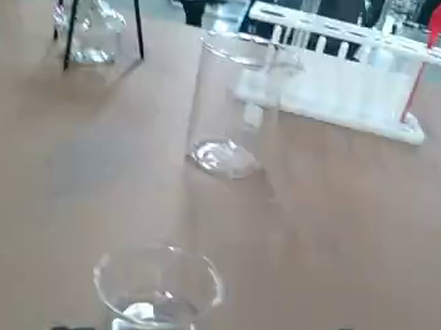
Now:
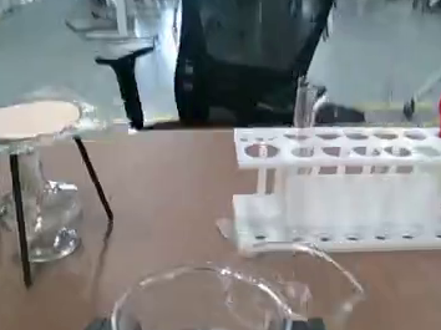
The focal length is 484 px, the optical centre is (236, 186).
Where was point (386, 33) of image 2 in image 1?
out of view
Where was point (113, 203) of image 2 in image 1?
[148, 53]
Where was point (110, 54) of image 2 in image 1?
out of view
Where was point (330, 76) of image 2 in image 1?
hidden
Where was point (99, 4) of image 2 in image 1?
out of view
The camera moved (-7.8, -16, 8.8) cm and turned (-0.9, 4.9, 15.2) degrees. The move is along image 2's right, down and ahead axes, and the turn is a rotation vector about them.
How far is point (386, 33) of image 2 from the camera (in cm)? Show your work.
Same point in image 1: out of view, so can't triangulate
Depth by eye ~ 461.8 cm
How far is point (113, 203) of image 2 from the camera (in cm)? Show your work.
Same point in image 1: (148, 53)
Lens distortion: small
With the camera's turn undone = (148, 53) rotated by (0.9, -4.9, -15.2) degrees = (70, 76)
Disparity in y = 76 - 203 = -127 px
Pixels from centre = 76 - 186 = -110 px
Depth = (focal length * move down - pixels from centre * move ahead) / disparity = (484 * (-16) - (-110) * 8.8) / (-127) = (-7744 - (-968)) / (-127) = -6776 / (-127) = 53.4 cm
